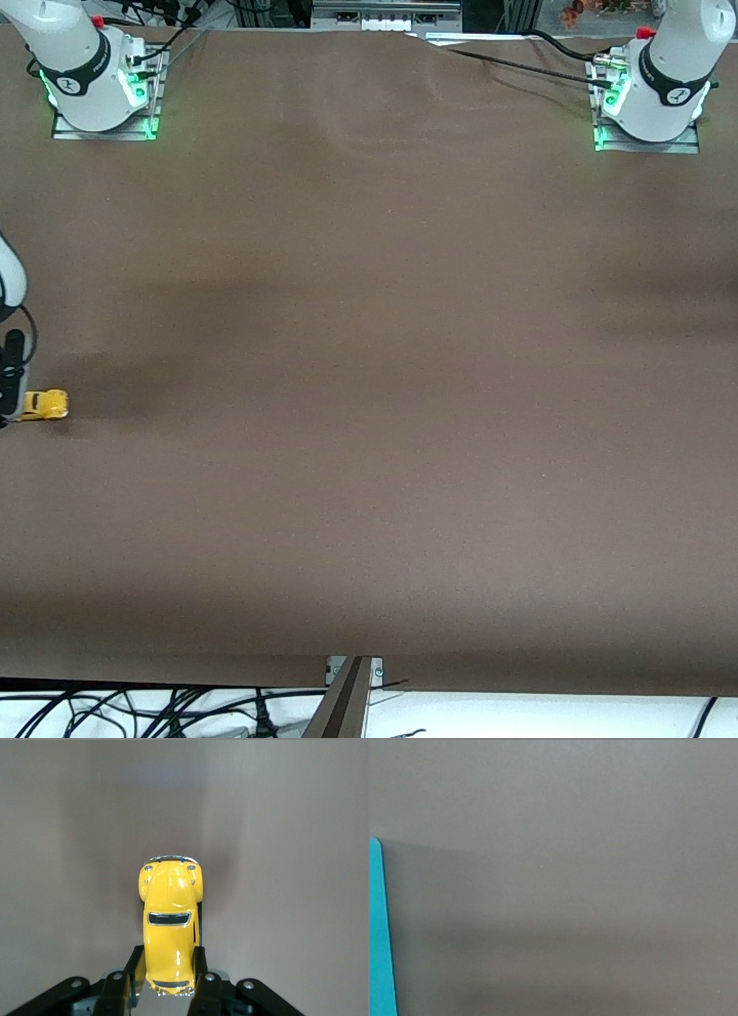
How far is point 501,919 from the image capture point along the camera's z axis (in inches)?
22.86

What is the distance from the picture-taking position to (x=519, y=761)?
556 mm

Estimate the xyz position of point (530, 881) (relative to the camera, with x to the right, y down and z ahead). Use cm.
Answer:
(-2.8, 0.4, 57.3)

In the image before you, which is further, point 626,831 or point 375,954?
point 626,831

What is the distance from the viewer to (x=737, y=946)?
0.576 m

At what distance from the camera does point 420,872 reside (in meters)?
0.576

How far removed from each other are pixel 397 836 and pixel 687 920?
1.171ft

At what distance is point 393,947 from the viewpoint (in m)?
0.590

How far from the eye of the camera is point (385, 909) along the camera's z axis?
57.5cm

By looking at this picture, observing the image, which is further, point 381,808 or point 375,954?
point 381,808

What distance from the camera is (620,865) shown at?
1.861 ft

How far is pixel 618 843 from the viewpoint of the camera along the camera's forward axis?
1.851 feet

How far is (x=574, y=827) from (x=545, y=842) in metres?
0.037

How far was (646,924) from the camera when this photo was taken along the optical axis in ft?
1.888

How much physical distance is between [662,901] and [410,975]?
32.2cm

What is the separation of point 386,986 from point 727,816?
1.452 ft

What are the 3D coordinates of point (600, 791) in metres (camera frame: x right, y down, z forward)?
(0.054, -0.098, 0.557)

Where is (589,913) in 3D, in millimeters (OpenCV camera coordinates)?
(43, 43, 576)

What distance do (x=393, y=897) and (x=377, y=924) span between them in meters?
0.052

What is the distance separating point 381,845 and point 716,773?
39.6 cm

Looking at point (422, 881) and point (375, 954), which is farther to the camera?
point (422, 881)
